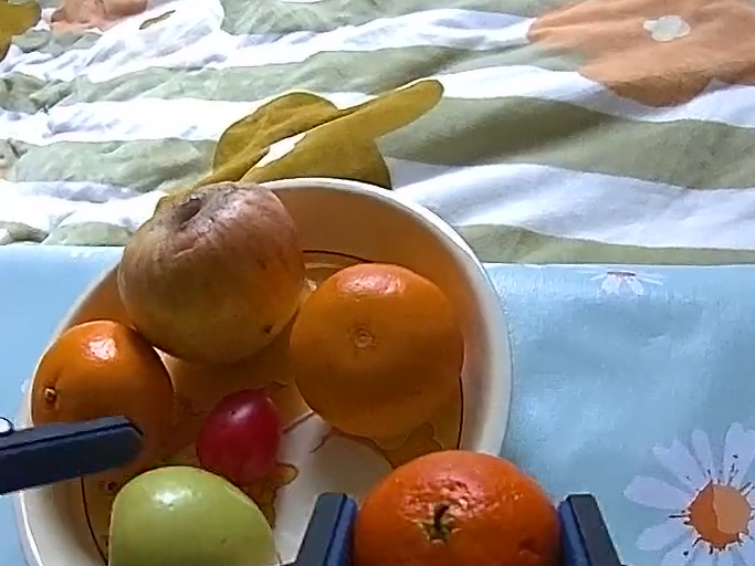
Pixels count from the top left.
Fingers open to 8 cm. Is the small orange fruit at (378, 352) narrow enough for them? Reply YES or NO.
YES.
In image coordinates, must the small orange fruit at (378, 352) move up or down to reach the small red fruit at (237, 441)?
Down.
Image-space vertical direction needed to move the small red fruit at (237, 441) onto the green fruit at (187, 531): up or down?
Down.
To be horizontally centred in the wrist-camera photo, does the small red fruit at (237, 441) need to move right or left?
Right.
